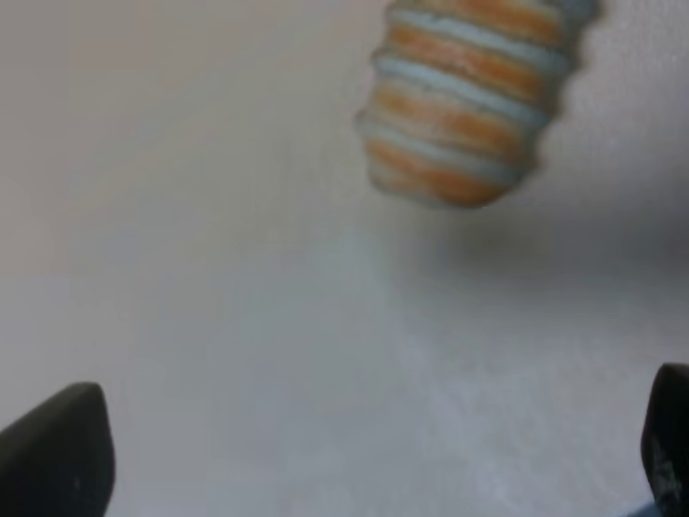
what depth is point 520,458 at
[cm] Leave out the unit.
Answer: 24.1
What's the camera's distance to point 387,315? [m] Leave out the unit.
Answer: 0.242
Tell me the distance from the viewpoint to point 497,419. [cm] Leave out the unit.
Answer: 24.1
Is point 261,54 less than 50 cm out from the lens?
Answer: yes
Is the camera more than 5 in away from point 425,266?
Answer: yes
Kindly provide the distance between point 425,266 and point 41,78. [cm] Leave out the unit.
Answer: 16.0
